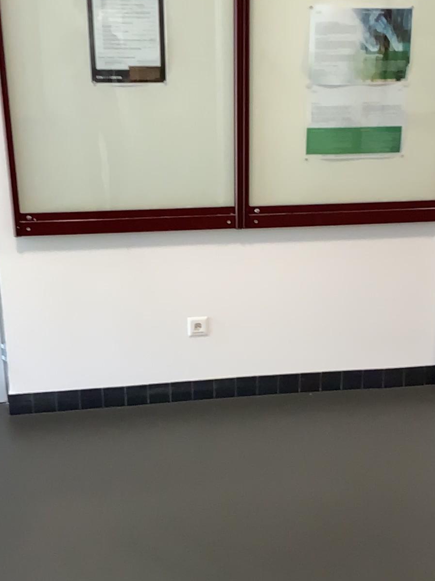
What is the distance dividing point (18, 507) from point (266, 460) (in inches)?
36.3

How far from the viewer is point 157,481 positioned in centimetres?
286

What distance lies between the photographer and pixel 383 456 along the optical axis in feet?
9.81

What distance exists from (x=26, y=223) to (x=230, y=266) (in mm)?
858

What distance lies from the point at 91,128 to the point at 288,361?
1.33 metres

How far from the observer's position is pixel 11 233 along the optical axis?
311cm

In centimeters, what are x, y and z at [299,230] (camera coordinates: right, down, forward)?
(35, -26, 327)

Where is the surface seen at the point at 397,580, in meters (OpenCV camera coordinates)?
(0.54, 0.86, 2.31)

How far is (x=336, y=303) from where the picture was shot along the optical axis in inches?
134

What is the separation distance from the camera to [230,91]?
304 cm

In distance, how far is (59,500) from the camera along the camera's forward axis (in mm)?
2744

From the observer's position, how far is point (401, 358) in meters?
3.54

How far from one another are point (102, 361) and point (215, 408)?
1.75ft

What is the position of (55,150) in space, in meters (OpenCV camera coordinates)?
(-0.63, -0.55, 3.04)

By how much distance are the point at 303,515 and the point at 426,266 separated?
1328 millimetres

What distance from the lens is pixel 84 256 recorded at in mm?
3202

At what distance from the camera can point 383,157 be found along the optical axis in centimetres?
321
